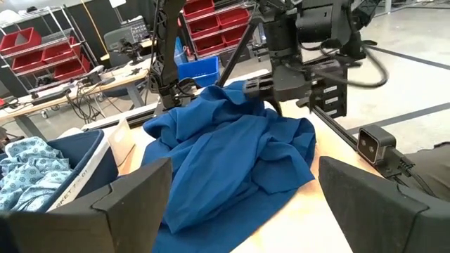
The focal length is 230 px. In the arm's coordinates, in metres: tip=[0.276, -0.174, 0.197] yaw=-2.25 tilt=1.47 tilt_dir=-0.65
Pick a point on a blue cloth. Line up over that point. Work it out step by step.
Blue cloth: at (240, 148)
Where the gripper would land: below the picture
Offset right in the picture ≈ -0.018 m
Offset up in the picture ≈ 0.196 m
Picture right, in the arm's axes = (cos(yaw), sin(yaw)) = (cos(-2.25), sin(-2.25)) = (-0.628, -0.778)
Picture up, in the arm's axes = (-sin(yaw), cos(yaw)) = (0.778, -0.628)
Move = offset right * picture right + offset up * picture up = -0.018 * (-0.628, -0.778) + 0.196 * (0.778, -0.628) = (0.164, -0.109) m
New position = tip + move = (0.276, -0.174) + (0.164, -0.109) = (0.440, -0.283) m
Length of the move = sqrt(0.164^2 + (-0.109)^2) = 0.197 m
Lined up to begin with (within 0.02 m)? 0.197 >= 0.02, so no
